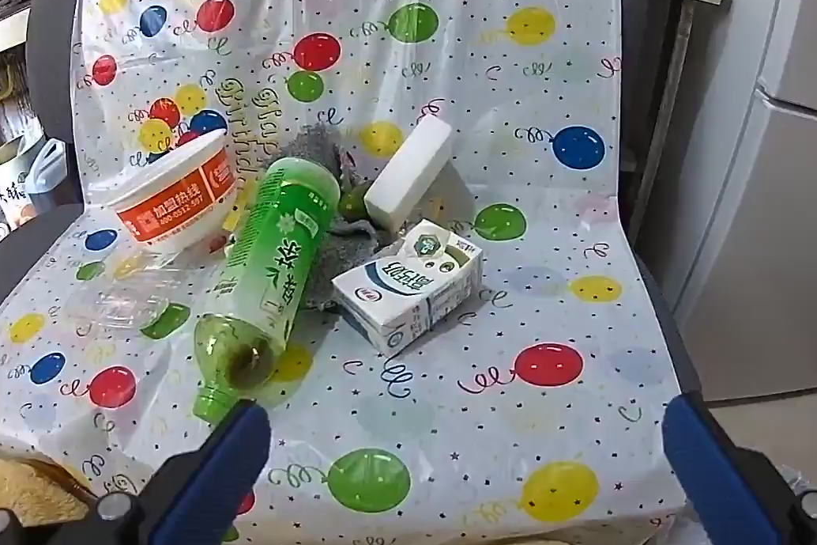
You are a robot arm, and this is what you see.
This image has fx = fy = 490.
Q: How much jaw opening does the white sponge seen at [423, 156] require (inches)?
A: 1.7 inches.
Q: Quick one: depth of the white sponge seen at [423, 156] (inches)?
A: 16.8 inches.
